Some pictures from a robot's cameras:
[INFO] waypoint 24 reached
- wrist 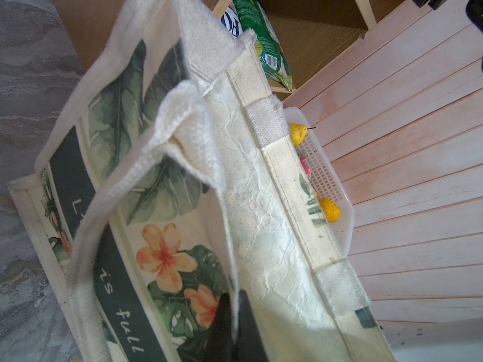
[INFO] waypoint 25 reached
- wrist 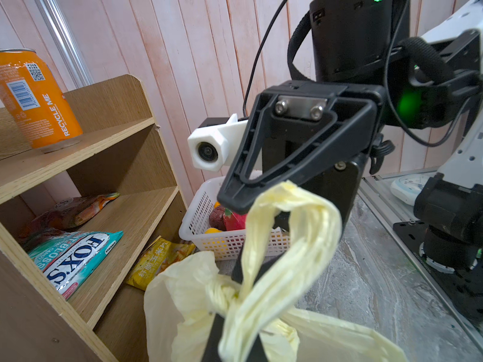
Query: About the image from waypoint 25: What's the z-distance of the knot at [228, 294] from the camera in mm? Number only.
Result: 80
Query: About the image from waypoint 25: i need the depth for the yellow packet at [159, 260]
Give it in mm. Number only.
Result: 458
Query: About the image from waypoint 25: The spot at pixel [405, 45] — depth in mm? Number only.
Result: 168
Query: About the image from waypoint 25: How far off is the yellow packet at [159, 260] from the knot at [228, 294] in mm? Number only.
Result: 440
